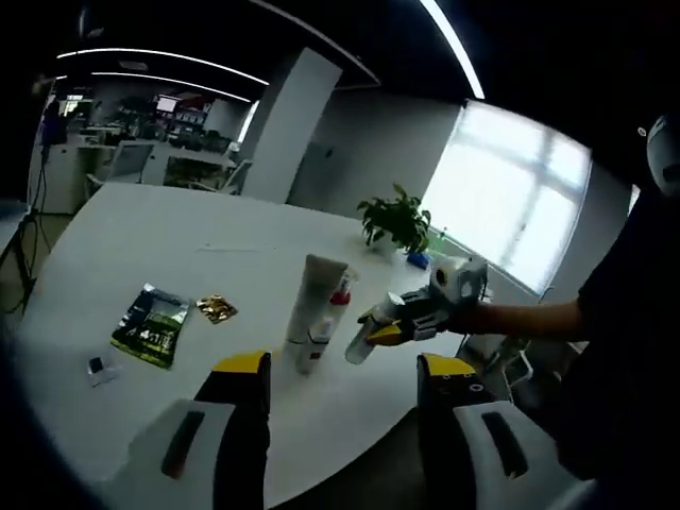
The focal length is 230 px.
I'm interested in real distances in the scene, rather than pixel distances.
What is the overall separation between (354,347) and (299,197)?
377.9 cm

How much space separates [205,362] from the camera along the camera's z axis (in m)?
0.258

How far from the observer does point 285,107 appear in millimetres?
2430

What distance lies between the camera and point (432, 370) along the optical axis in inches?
3.51

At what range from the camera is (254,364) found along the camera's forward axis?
0.303 ft

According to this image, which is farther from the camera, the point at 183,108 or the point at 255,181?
the point at 183,108

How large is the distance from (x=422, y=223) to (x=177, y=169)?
12.466 ft

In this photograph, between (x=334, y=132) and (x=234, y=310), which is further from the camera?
(x=334, y=132)

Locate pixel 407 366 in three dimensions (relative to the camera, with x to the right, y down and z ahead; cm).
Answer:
(14.0, 24.5, 44.0)

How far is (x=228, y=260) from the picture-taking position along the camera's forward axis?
1.746 ft

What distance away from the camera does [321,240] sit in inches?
38.29

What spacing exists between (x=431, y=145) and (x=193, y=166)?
3.559m

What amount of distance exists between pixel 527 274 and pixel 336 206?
271.8 centimetres

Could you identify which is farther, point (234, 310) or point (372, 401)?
point (234, 310)

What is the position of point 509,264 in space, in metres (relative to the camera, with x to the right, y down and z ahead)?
(1.723, 0.095, 1.880)

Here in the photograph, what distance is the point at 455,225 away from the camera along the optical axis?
7.524ft

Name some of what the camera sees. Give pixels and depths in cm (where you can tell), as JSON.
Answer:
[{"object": "green sachet", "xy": [151, 324]}, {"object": "gold sachet", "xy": [217, 308], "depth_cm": 36.9}]

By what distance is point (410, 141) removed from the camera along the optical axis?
2.587m
